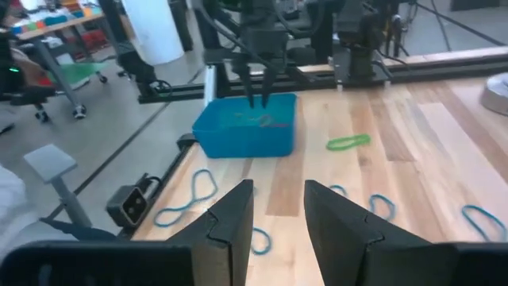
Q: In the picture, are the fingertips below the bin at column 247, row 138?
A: yes
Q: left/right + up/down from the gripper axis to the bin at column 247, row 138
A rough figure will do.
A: 3 centimetres to the left; 9 centimetres down
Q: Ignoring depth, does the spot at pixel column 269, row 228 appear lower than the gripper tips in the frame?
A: yes
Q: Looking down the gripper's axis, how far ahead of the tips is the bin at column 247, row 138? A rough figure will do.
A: around 32 centimetres
